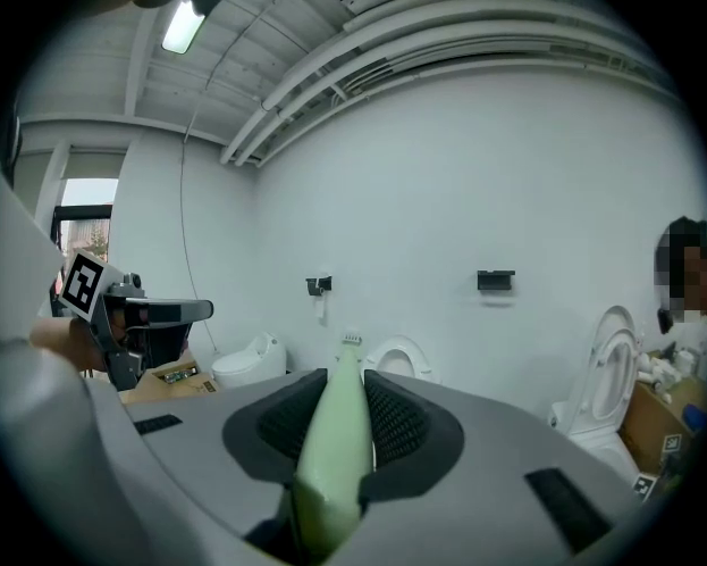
The scene depth at pixel (365,177) is 1.10 meters.
The scene depth at pixel (326,227) is 1.30 meters.
The scene depth at pixel (334,127) is 1.21 meters.
The scene depth at pixel (203,185) is 1.35 meters.
The scene depth at pixel (266,368) is 1.24 meters.
The scene depth at pixel (260,379) is 1.19 meters.
